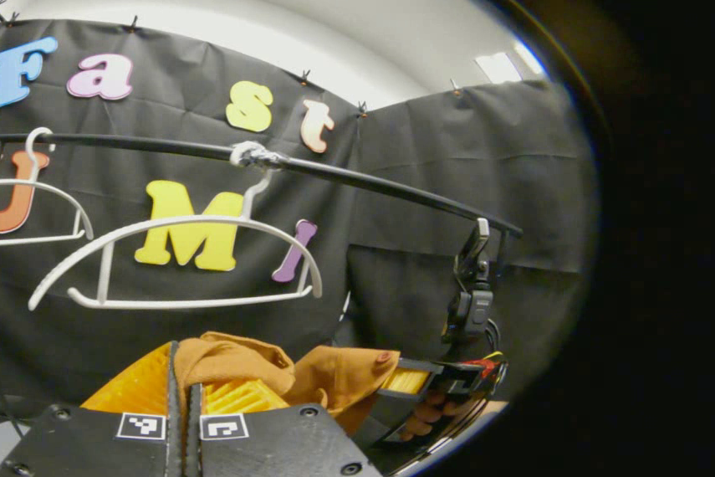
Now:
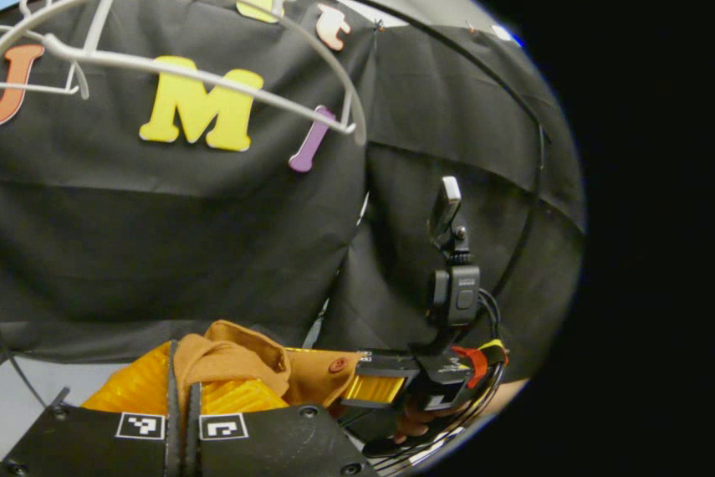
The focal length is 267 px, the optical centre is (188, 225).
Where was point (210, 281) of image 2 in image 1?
hidden
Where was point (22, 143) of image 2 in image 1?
[28, 254]
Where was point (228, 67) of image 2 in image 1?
[216, 189]
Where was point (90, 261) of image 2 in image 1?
[87, 360]
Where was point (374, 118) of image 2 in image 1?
[354, 219]
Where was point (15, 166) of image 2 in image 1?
[22, 271]
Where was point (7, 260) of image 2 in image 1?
[9, 349]
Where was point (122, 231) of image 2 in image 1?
[117, 337]
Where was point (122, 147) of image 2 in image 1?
[118, 267]
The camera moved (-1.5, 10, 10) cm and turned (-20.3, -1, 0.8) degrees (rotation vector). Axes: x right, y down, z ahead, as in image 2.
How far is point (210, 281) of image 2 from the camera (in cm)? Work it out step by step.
Same point in image 1: hidden, so can't triangulate
Depth by eye ≈ 94.5 cm
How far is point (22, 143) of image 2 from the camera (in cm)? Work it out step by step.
Same point in image 1: (28, 254)
Lens distortion: too large to triangulate
Depth by eye ≈ 58.8 cm
